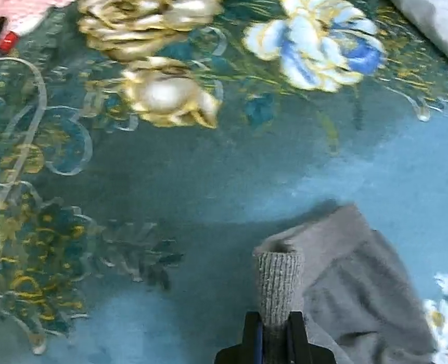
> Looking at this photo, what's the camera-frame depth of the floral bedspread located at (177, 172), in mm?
The camera is 322 mm from the floral bedspread located at (177, 172).
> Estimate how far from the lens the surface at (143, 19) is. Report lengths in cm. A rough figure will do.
It's about 37 cm away.
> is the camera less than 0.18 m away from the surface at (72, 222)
no
